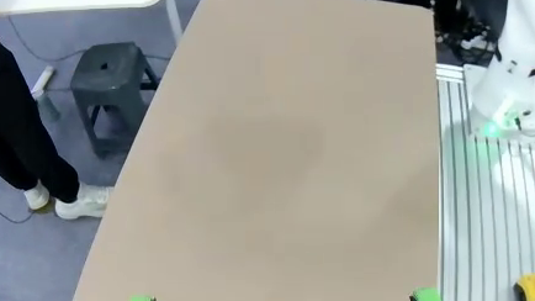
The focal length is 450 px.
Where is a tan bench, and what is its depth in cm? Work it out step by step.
Pixel: (297, 162)
Edge pixels: (105, 217), (438, 251)
Size in the image = sqrt((438 - 105)**2 + (251 - 217)**2) = 335 px
True size ~ 59.6 cm
Distance = focal length * true size / size in the image = 450 * 59.6 / 335 = 80.1 cm
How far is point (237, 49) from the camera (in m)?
0.992
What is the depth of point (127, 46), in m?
1.699
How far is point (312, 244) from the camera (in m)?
0.741
